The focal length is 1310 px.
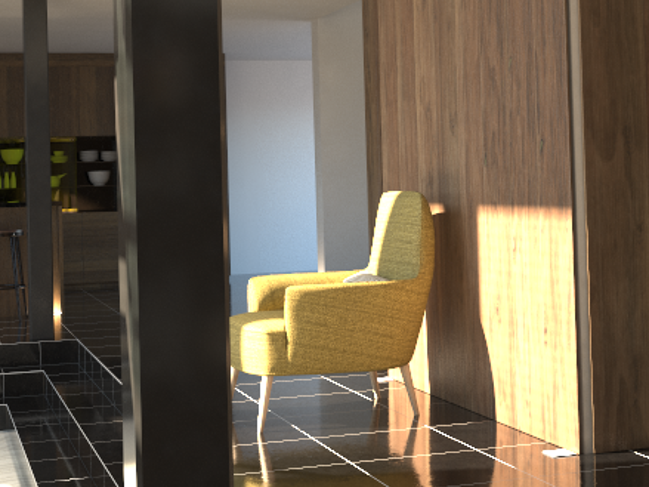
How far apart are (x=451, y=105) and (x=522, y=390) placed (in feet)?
5.01

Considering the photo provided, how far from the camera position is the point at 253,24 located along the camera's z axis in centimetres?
1271

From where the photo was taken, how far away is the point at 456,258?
21.8 feet

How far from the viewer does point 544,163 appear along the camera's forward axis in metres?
5.64

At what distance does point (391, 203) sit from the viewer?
6.80m

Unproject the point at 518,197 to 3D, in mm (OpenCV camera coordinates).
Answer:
(878, -208, 5912)

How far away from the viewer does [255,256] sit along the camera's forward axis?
16664 millimetres

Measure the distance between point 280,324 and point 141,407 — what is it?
12.6ft

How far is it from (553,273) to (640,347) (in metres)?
0.48

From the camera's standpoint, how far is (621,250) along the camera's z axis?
216 inches

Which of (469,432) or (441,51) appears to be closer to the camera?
(469,432)

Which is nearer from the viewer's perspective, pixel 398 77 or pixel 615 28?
pixel 615 28

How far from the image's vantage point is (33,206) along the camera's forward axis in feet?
33.5

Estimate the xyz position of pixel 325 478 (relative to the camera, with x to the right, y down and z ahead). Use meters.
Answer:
(0.01, 0.92, 5.23)

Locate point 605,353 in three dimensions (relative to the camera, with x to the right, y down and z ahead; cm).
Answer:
(117, 46, 548)

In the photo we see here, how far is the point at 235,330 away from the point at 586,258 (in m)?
1.83

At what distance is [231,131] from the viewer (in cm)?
1651

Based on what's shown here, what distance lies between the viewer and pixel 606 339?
18.0ft

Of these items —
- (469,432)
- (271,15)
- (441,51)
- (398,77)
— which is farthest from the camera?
(271,15)

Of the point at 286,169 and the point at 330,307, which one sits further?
the point at 286,169

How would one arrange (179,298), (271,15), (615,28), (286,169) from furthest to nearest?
1. (286,169)
2. (271,15)
3. (615,28)
4. (179,298)

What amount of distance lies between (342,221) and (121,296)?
32.7 feet

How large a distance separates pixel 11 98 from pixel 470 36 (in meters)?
9.56
